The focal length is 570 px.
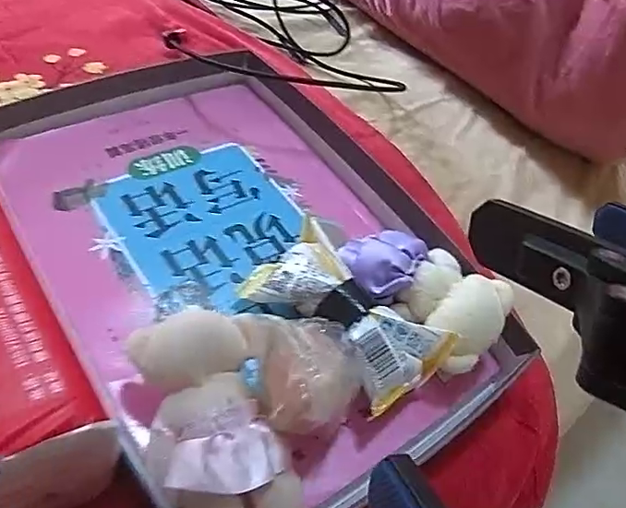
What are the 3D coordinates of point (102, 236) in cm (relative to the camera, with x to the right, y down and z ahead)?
(-11.9, -1.1, 30.7)

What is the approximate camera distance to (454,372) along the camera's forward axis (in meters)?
0.292

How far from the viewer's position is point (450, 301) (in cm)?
30.2

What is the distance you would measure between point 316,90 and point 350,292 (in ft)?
0.727

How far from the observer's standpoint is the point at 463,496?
0.280 m

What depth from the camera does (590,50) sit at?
443 mm

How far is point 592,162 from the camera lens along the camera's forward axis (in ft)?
1.855

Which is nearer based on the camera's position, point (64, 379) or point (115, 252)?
point (64, 379)

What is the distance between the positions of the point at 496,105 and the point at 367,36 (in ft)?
0.507

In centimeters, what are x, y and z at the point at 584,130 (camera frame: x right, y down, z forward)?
(26.8, -12.2, 49.7)

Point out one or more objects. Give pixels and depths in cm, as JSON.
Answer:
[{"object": "pink skirt", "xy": [224, 460], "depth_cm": 21.3}]

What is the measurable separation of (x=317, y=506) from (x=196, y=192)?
203 mm

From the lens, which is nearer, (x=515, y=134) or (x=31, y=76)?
(x=31, y=76)

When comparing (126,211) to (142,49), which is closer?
(126,211)

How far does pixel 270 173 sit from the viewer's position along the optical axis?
38.0 cm

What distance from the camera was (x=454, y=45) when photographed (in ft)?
1.745

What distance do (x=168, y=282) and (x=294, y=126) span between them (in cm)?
17.3

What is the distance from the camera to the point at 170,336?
0.238m
